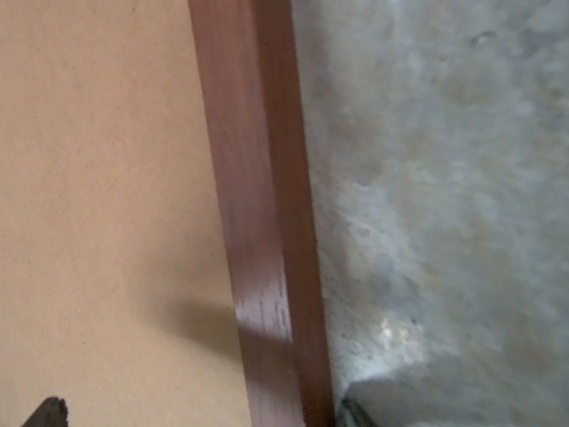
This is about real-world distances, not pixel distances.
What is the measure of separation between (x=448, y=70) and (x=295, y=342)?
2.37 inches

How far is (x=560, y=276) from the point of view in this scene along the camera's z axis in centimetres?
7.4

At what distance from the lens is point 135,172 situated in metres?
0.102

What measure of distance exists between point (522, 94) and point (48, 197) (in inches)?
5.33

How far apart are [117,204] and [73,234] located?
29 millimetres

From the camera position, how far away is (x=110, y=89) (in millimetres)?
97

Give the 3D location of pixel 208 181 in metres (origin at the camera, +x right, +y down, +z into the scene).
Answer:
(-0.020, -0.007, 0.095)

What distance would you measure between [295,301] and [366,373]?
0.076 ft

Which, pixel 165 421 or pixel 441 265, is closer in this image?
pixel 441 265

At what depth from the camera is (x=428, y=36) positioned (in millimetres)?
72

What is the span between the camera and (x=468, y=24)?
0.229 feet

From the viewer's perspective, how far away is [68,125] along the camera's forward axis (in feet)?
0.361

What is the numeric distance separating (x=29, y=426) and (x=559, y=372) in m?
0.101

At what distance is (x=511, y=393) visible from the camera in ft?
0.270

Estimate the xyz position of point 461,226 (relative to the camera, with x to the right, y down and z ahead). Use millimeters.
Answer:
(31, 2, 78)

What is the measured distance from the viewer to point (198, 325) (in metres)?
0.112

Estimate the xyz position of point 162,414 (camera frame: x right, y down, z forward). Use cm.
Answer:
(-4.4, 6.7, 13.3)

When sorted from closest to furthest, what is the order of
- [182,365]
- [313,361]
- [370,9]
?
[370,9]
[313,361]
[182,365]

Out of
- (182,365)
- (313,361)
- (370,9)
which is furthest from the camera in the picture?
(182,365)

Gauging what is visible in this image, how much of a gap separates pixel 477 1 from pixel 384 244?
43 millimetres

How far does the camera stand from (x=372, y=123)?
8.0 centimetres

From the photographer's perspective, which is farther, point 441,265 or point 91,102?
point 91,102
